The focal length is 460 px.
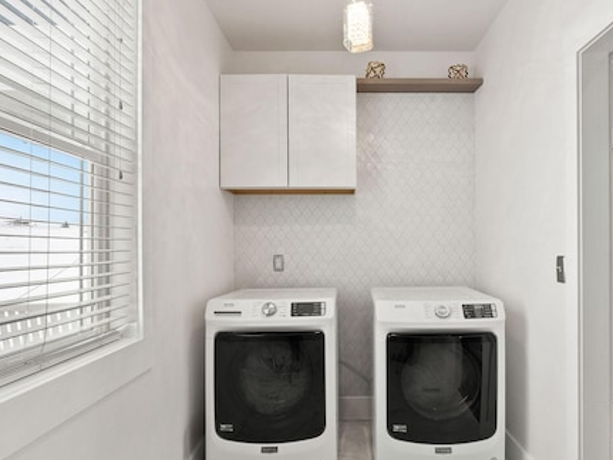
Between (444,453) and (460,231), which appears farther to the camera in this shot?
(460,231)

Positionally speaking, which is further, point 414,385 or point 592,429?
point 414,385

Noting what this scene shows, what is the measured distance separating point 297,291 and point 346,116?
1092 mm

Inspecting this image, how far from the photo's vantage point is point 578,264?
65.1 inches

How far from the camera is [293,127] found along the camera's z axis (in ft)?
9.24

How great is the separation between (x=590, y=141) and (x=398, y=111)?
1.60m

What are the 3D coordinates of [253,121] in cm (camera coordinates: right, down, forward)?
(-30, -65, 285)

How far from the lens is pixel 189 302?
7.49 ft

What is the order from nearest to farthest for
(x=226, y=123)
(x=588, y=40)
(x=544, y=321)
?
(x=588, y=40), (x=544, y=321), (x=226, y=123)

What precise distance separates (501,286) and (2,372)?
90.0 inches

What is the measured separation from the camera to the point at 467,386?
2136 mm

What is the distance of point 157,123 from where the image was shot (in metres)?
1.95

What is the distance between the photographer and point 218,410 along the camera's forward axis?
2232 mm

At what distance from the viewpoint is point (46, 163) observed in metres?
1.33

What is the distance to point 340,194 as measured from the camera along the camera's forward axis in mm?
3116

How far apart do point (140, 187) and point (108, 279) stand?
356mm

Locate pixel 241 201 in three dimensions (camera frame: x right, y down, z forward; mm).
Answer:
(-429, -188, 3191)

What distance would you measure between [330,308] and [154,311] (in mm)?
819

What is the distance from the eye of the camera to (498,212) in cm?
257

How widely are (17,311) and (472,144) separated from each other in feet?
8.96

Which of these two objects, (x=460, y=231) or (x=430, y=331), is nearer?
(x=430, y=331)

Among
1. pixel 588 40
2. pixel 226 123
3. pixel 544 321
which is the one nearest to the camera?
pixel 588 40

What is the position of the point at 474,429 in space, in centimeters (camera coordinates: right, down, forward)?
(81, 97, 211)
